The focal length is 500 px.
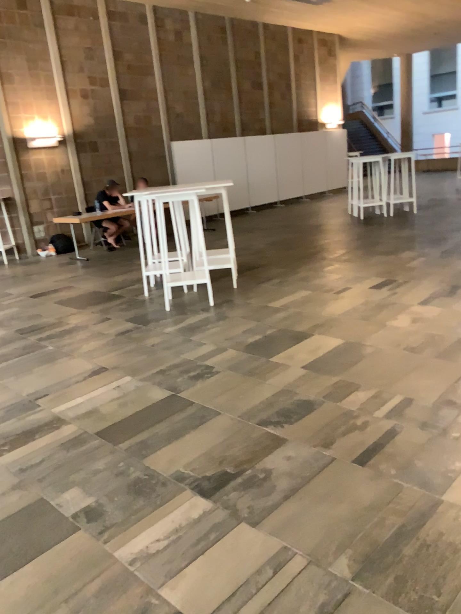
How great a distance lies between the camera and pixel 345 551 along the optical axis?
1864 mm

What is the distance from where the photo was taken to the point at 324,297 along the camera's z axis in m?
4.93

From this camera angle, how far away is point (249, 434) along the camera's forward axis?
2.73 meters

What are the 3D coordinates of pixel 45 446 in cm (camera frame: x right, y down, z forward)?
(-103, 82, 282)

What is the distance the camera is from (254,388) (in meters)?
3.25

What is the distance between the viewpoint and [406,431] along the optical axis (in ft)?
8.50

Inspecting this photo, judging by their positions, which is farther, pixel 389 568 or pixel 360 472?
pixel 360 472

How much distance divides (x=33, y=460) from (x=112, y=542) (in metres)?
0.88

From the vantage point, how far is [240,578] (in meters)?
1.80

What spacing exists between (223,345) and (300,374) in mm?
840

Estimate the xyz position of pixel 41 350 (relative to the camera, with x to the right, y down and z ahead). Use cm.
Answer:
(-164, 43, 438)

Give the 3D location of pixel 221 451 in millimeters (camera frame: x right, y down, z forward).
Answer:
(-44, 776, 2596)

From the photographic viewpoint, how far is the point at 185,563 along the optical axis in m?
1.89

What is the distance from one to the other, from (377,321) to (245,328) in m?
1.10

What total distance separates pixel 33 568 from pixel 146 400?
1380mm

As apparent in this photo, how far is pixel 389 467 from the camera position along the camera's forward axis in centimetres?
231

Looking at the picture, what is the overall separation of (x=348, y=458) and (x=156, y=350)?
2045 millimetres

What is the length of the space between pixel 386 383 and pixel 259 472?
1159 millimetres

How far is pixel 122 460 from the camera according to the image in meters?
2.60
